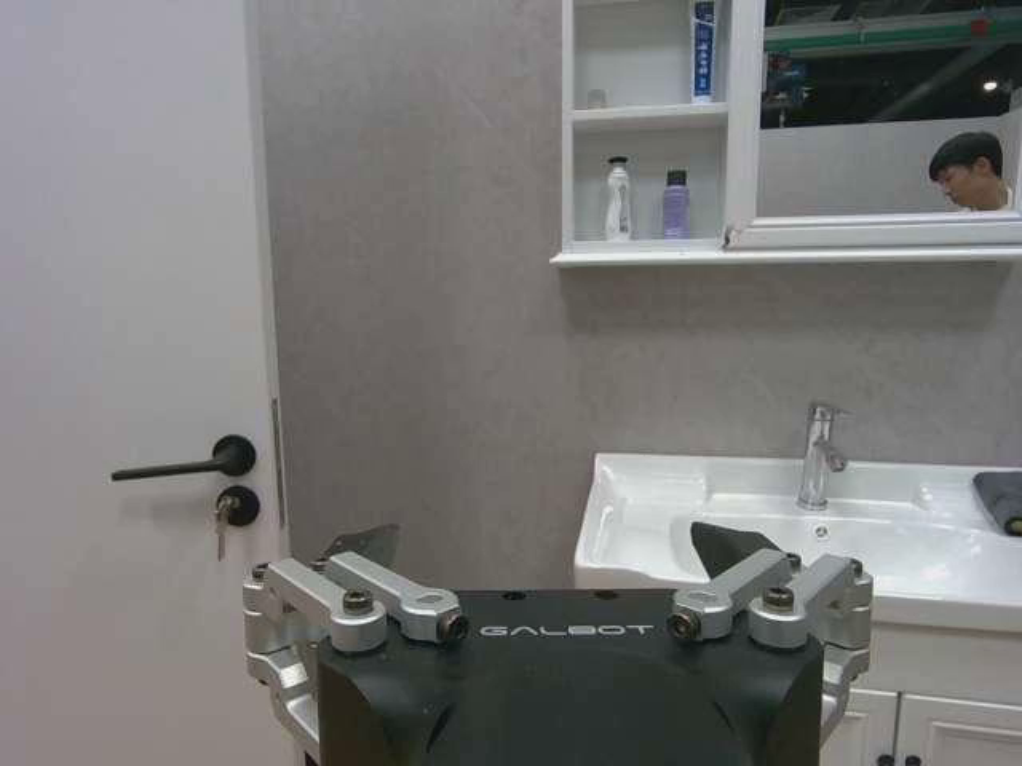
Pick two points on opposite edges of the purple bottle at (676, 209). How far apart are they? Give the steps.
Real size ≈ 11.5 cm
Edge pixels: (676, 169), (676, 238)
Size in the image = 238 - 169 = 69 px
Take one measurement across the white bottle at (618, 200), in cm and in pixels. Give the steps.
Real size ≈ 14.3 cm
Edge pixels: (618, 157), (618, 240)
Size in the image = 240 - 157 = 83 px
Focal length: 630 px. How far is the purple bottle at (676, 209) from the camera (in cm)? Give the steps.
Depth = focal length · real size / size in the image = 630 · 11.5 / 69 = 105.0 cm
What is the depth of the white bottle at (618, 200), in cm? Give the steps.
Depth = focal length · real size / size in the image = 630 · 14.3 / 83 = 108.5 cm
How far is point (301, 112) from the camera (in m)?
1.214
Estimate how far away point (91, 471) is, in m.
0.743
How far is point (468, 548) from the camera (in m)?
1.303
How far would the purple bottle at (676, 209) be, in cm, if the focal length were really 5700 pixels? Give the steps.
Depth = focal length · real size / size in the image = 5700 · 11.5 / 69 = 950.0 cm
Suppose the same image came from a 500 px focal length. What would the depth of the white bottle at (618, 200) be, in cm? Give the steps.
Depth = focal length · real size / size in the image = 500 · 14.3 / 83 = 86.1 cm
